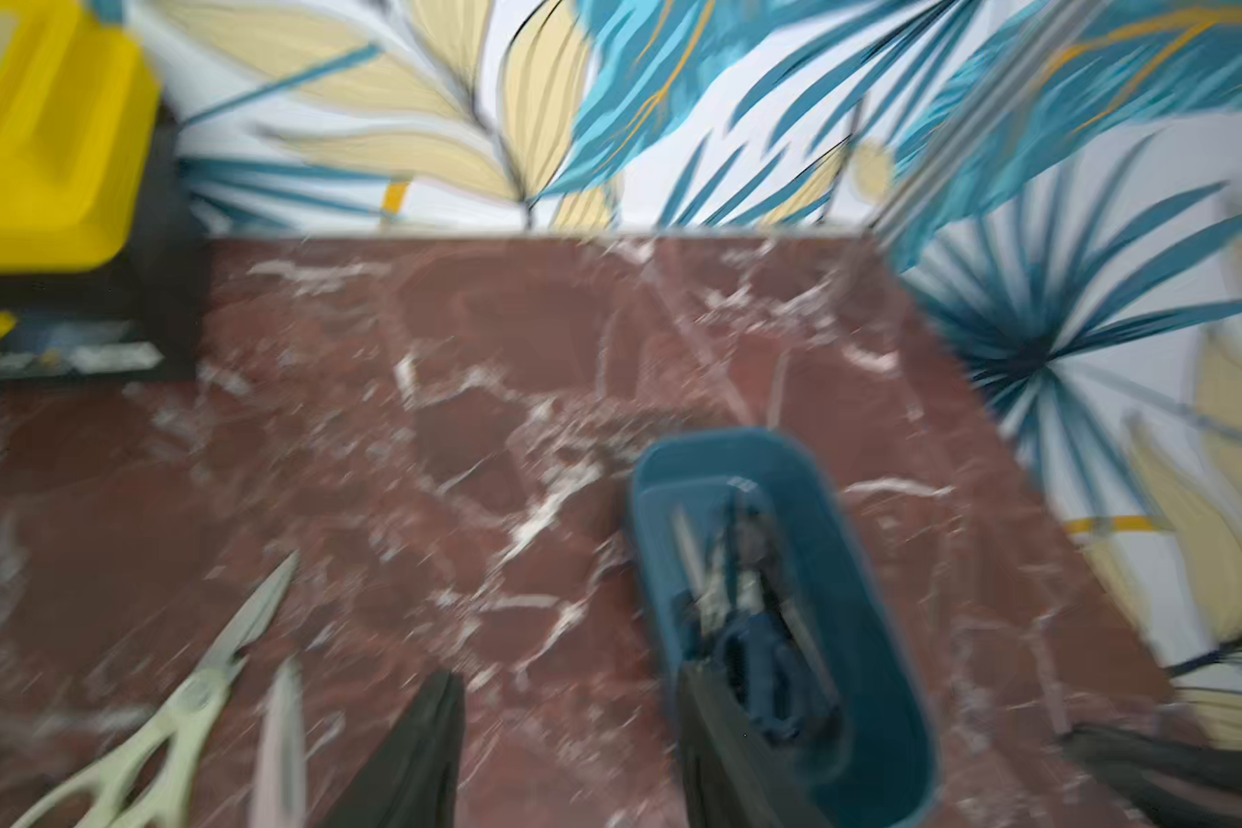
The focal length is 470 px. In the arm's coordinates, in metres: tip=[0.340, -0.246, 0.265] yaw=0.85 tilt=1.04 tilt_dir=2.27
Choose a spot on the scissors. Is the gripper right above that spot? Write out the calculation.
Scissors: pixel (250, 622)
Where the gripper would land: (472, 710)
Offset right in the image ≈ -0.143 m
Offset up in the image ≈ 0.045 m
Image right, in the arm's axes = (cos(yaw), sin(yaw)) = (cos(0.85), sin(0.85)) = (0.660, 0.751)
Image up, in the arm's axes = (-sin(yaw), cos(yaw)) = (-0.751, 0.660)
Move = offset right × image right + offset up × image up = -0.143 × (0.660, 0.751) + 0.045 × (-0.751, 0.660) = (-0.128, -0.078) m
Target = tip + move = (0.340, -0.246) + (-0.128, -0.078) = (0.212, -0.324) m
Distance to move = √((-0.128)² + (-0.078)²) = 0.150 m
Lined up (within 0.02 m)? 0.150 ≥ 0.02, so no
